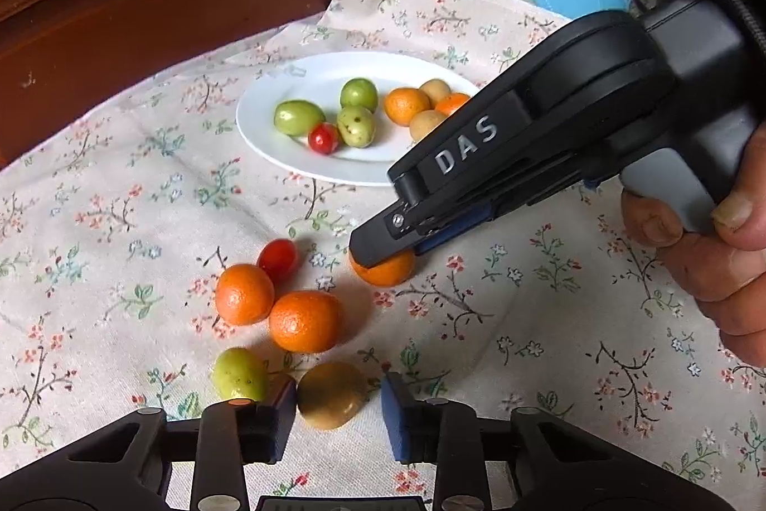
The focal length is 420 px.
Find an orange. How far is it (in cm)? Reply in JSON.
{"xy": [243, 292], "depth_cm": 18.5}
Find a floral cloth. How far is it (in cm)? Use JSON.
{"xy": [57, 304], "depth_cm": 20.7}
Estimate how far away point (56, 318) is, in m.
0.201
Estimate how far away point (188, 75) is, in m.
0.351
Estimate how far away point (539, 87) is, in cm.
8.0
